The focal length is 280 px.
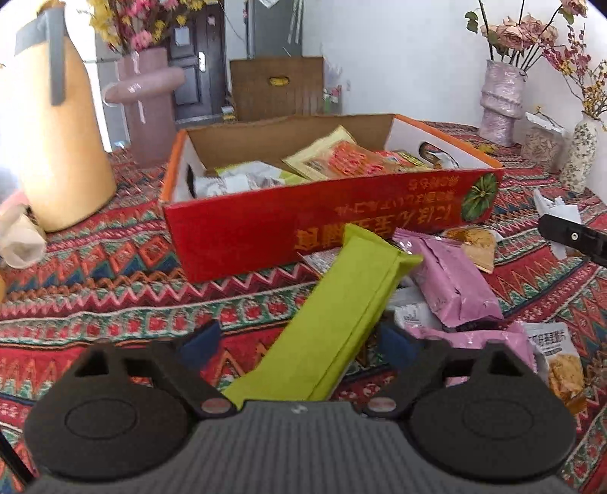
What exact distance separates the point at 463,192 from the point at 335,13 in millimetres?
2181

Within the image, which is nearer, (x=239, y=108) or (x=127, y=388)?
(x=127, y=388)

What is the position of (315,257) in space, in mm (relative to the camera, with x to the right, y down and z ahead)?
(10, 3, 192)

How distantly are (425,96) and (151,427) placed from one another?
1363 millimetres

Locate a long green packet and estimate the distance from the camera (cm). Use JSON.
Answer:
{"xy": [330, 319], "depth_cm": 13.9}

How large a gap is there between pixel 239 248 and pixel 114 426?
158 mm

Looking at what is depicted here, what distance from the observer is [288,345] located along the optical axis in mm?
133

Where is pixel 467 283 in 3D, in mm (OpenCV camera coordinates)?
(113, 20, 168)

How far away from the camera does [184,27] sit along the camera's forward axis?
9.967 ft

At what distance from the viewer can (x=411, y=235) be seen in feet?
0.664

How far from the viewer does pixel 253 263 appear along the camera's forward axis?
0.209 m

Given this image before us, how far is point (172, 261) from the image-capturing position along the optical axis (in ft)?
0.746

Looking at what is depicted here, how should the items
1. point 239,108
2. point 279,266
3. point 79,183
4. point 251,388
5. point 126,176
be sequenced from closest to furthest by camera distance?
point 251,388, point 279,266, point 79,183, point 126,176, point 239,108

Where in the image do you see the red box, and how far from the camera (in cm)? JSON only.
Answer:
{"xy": [303, 224], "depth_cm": 19.8}

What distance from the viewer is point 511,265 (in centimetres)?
22.2

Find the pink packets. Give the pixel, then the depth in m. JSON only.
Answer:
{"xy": [451, 281], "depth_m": 0.165}

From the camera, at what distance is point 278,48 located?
2.357 metres

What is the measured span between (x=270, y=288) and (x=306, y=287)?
0.086 feet

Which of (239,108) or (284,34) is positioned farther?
(284,34)

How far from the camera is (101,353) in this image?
7.3 cm
